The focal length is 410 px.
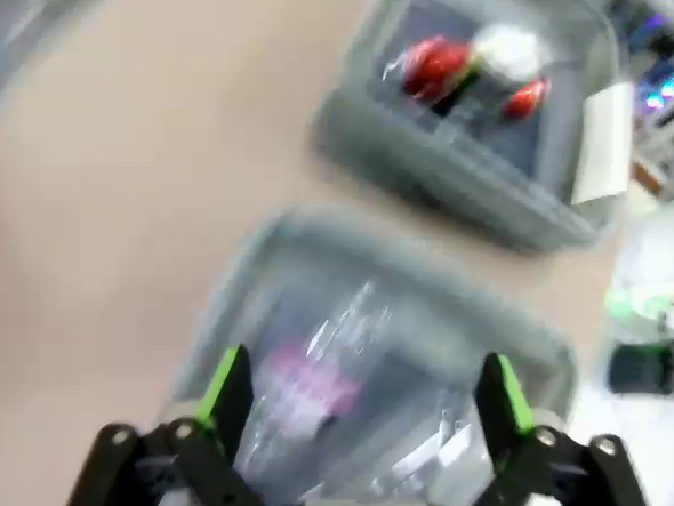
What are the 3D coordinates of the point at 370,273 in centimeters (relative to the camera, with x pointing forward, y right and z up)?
(24.2, 2.0, -1.2)

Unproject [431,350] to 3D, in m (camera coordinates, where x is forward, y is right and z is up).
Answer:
(0.291, 0.069, -0.071)

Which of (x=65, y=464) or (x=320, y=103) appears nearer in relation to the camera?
(x=65, y=464)

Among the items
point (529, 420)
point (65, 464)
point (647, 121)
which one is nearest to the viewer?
point (529, 420)

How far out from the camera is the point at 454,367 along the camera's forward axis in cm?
29.2

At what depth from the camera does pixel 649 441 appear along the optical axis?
1.552 ft

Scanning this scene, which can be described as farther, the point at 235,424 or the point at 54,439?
the point at 54,439

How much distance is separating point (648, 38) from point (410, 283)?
1.51m

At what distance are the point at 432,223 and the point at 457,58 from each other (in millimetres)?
139

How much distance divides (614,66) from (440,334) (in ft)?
1.02

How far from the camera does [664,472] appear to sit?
0.47 meters

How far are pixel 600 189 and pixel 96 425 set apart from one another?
41.8cm

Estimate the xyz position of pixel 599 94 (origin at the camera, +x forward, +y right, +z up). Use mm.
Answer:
(318, 249, 152)

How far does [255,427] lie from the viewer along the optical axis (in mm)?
265

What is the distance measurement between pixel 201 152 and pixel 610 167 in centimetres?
32.6

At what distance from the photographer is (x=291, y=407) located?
0.27 meters

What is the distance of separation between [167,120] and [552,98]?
377 millimetres

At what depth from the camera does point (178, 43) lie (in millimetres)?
332

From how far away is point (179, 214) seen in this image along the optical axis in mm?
294

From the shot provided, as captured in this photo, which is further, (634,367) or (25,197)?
(634,367)

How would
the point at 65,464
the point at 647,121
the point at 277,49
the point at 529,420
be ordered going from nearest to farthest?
the point at 529,420 → the point at 65,464 → the point at 277,49 → the point at 647,121

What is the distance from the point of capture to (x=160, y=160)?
30.1 centimetres

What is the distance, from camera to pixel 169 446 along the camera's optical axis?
0.295ft
